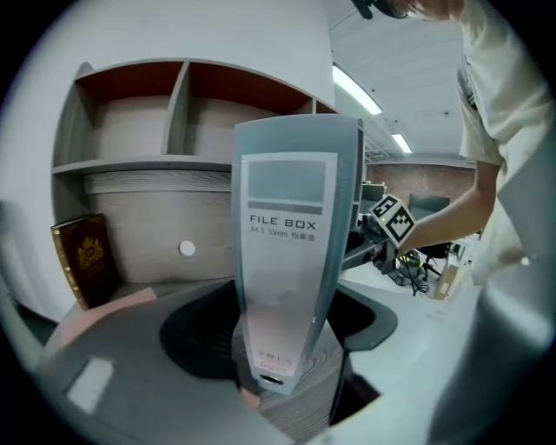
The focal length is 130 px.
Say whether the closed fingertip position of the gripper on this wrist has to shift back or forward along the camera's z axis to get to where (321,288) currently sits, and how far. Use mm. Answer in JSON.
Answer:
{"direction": "back", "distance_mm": 50}

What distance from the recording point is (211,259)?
0.369 metres

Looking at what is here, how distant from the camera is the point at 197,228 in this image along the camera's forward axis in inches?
13.13

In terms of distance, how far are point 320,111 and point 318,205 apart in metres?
0.426

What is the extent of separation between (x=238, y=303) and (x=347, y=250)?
296 millimetres

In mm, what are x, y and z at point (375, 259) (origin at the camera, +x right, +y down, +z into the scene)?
(196, 81, 227)

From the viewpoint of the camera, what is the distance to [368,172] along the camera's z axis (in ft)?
13.483

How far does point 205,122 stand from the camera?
0.907 ft

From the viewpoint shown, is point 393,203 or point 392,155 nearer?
point 393,203

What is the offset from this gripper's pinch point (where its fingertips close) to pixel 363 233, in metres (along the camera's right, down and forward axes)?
(0.176, -0.024, 0.149)

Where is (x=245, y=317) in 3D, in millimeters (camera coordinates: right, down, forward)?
(-23, 67, 76)

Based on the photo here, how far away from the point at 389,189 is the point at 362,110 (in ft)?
9.438

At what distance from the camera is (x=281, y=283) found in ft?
0.207

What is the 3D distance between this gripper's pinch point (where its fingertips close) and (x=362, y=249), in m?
0.186

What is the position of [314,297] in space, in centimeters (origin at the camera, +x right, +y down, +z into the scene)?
(1.8, 4.0, 6.1)

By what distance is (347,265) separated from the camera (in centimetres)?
22.3

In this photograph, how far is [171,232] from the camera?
0.984 ft

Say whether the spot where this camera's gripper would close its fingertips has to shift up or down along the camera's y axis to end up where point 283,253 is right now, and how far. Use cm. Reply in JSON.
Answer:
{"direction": "up", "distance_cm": 3.8}

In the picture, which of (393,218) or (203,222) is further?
(203,222)

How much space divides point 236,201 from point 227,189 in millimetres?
310

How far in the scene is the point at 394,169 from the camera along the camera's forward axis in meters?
3.343

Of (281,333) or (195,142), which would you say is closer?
(281,333)

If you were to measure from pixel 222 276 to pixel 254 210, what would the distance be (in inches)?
16.77

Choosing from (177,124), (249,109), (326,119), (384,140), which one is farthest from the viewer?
(384,140)

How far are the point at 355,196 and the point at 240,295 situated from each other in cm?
50.9

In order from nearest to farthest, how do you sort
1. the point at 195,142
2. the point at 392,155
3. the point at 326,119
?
1. the point at 326,119
2. the point at 195,142
3. the point at 392,155

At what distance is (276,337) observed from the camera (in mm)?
73
